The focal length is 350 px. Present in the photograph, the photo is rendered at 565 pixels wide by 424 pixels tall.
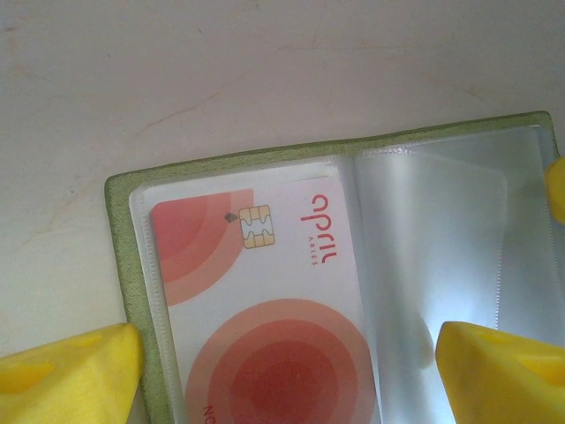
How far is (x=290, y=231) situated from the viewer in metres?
0.102

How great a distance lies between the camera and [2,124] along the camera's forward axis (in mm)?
97

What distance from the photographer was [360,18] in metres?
0.119

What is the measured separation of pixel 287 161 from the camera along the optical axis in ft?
0.350

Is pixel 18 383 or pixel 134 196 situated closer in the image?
pixel 18 383

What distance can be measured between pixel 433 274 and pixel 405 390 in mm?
38

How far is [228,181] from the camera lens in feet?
0.328

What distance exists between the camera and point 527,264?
12.4 centimetres

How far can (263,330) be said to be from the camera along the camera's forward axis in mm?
98

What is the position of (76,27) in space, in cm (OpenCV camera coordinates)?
(-6.1, -5.4, 10.1)

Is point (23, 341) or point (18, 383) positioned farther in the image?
point (23, 341)

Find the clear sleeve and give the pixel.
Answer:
(424, 238)

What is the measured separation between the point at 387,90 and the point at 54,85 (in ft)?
0.344

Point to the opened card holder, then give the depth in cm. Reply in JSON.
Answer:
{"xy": [119, 230], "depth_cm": 9.9}

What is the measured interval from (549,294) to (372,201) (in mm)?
78

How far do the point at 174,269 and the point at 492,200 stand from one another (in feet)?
0.359

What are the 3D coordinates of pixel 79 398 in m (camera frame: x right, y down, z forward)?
(-0.040, 0.037, 0.068)

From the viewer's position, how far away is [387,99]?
4.74 inches

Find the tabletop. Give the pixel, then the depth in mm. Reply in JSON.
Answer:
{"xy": [265, 79], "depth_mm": 112}
